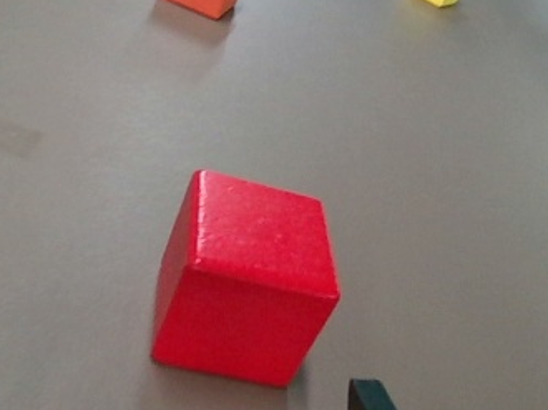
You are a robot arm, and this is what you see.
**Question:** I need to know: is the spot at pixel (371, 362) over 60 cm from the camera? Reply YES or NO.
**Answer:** NO

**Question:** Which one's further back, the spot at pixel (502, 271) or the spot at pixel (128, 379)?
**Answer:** the spot at pixel (502, 271)

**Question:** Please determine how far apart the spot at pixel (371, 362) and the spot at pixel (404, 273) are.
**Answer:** 6.3 cm

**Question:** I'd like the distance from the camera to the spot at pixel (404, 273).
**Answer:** 30.6 cm

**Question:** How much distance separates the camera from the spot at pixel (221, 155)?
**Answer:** 32.7 cm

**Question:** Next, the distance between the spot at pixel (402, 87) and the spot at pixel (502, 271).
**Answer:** 19.1 cm

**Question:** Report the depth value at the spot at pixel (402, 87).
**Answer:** 48.5 cm

